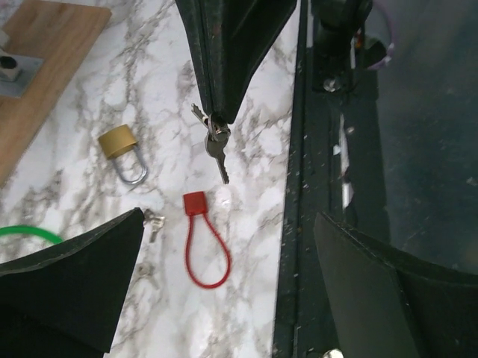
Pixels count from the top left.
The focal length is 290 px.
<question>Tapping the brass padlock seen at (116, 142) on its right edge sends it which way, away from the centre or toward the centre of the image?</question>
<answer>away from the centre</answer>
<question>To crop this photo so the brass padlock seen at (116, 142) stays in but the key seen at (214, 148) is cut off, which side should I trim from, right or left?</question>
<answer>right</answer>
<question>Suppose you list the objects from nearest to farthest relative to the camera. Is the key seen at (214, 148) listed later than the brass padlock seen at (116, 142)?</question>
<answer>no</answer>
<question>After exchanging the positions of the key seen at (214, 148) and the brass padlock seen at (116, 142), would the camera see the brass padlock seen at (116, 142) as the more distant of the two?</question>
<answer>no</answer>
